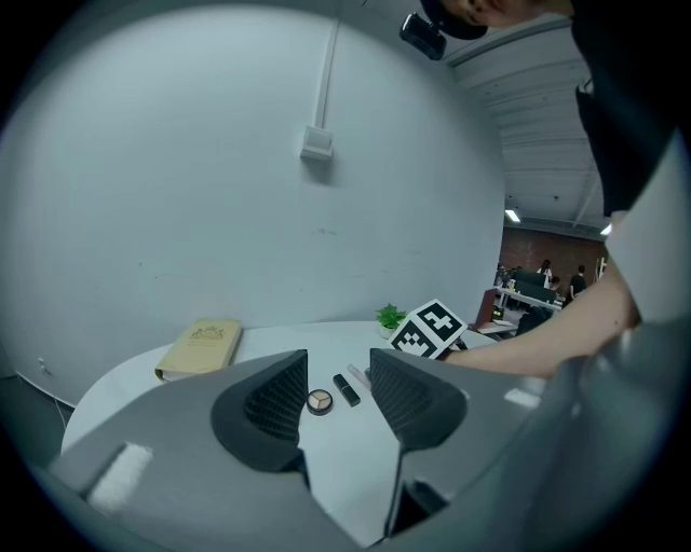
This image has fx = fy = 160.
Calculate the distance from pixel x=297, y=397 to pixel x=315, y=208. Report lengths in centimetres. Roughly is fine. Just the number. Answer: 49
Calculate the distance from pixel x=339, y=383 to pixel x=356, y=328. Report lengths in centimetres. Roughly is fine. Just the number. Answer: 26
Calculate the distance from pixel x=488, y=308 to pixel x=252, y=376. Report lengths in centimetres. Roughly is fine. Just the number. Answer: 225
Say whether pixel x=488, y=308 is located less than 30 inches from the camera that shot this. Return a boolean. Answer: False
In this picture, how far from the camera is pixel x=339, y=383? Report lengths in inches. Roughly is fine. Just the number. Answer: 12
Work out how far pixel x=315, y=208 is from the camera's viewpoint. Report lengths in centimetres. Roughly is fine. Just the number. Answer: 48
